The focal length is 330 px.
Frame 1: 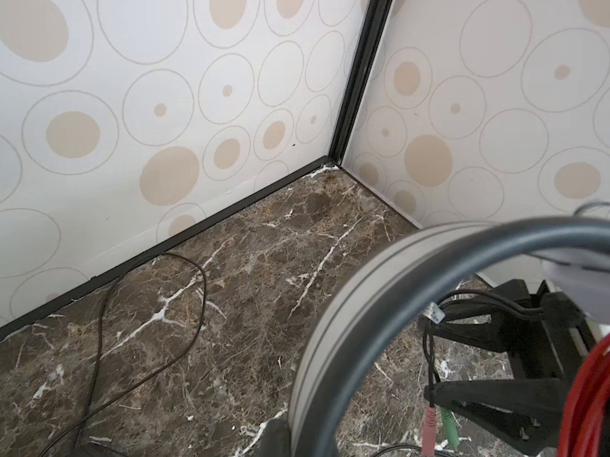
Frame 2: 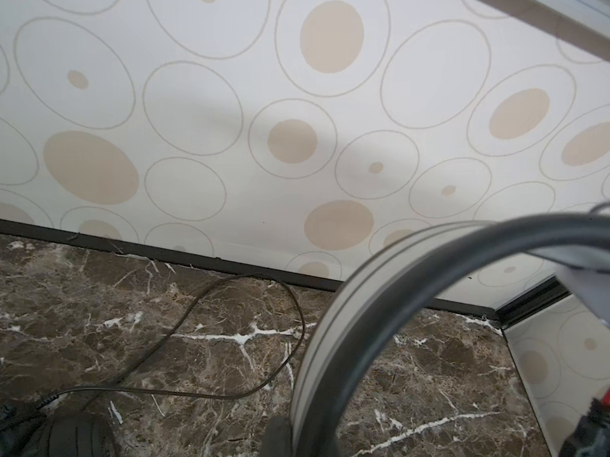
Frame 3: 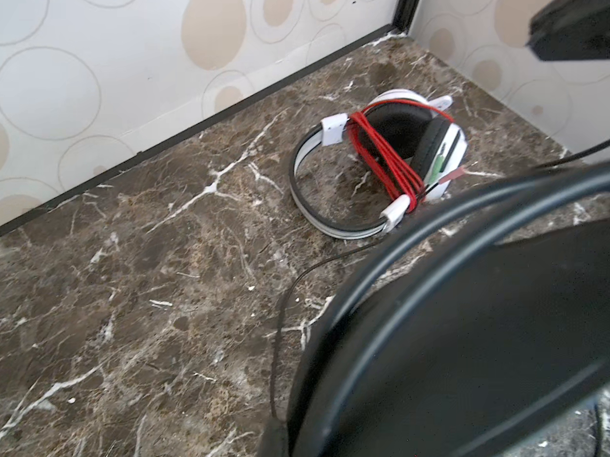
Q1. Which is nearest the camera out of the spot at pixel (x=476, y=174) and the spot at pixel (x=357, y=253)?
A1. spot at pixel (x=357, y=253)

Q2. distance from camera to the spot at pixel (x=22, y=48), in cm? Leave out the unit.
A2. 33.5

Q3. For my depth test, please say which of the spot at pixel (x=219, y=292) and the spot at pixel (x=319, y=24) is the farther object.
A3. spot at pixel (x=319, y=24)

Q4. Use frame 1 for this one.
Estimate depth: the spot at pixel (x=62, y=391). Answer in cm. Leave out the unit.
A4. 40.0

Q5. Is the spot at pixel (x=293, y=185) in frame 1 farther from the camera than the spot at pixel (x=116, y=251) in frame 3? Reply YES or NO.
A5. YES

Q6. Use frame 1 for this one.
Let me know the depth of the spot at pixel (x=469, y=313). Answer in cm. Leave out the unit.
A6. 25.3

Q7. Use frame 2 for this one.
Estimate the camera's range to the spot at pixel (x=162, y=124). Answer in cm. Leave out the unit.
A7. 36.5

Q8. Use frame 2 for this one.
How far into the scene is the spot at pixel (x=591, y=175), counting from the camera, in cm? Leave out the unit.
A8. 43.6

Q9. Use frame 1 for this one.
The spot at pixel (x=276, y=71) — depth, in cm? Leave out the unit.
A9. 56.8

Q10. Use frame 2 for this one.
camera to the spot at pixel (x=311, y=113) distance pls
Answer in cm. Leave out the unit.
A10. 36.2

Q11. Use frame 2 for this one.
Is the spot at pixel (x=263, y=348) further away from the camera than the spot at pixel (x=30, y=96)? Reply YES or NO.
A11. YES

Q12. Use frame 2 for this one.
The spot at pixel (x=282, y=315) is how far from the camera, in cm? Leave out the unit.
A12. 48.3

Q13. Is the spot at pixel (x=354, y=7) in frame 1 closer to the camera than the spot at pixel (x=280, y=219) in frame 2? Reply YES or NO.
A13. NO

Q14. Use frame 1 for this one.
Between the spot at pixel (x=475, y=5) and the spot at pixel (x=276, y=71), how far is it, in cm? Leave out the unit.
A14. 32.6

